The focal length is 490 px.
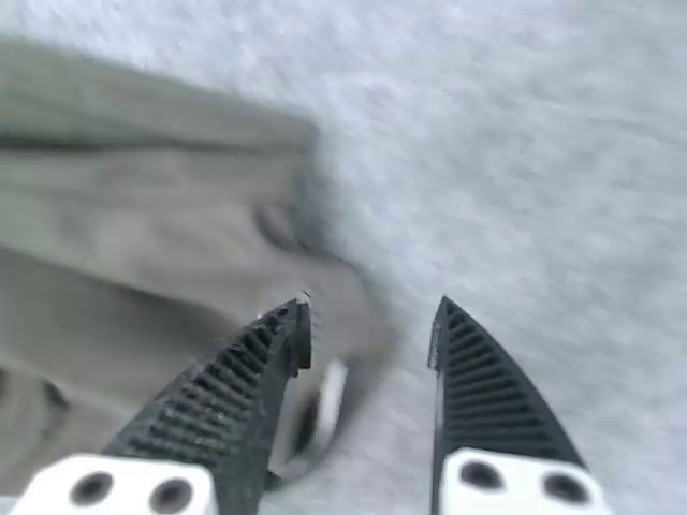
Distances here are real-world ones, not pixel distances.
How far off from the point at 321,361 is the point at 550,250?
101 mm

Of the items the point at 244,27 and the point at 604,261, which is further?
the point at 604,261

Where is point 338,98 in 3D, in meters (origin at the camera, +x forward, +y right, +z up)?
(0.171, 0.000, 0.054)

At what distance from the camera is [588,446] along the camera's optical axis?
0.730 ft

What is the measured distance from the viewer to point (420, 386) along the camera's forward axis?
210 mm

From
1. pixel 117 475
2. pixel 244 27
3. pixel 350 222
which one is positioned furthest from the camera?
pixel 350 222

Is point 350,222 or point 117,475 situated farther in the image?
point 350,222

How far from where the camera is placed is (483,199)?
184 millimetres

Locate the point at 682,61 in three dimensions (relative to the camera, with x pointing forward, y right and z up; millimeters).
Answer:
(170, 121, 66)

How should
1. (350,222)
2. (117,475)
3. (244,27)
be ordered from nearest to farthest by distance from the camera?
(117,475) → (244,27) → (350,222)

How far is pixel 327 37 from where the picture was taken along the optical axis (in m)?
0.165

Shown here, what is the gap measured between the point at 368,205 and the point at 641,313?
12.2 cm

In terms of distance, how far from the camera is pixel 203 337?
7.61 inches

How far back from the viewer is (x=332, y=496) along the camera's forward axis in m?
0.227

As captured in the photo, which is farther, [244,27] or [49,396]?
[49,396]

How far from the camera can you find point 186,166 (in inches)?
6.92

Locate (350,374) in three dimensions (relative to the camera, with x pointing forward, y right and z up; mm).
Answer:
(207, 5, -52)

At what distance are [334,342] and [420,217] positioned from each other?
0.061 m

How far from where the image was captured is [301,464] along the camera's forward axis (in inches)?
8.49

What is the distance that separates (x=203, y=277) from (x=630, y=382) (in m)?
0.186

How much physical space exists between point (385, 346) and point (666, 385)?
12.5 cm

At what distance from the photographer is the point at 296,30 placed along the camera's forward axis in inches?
6.46

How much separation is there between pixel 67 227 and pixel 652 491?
0.928 feet
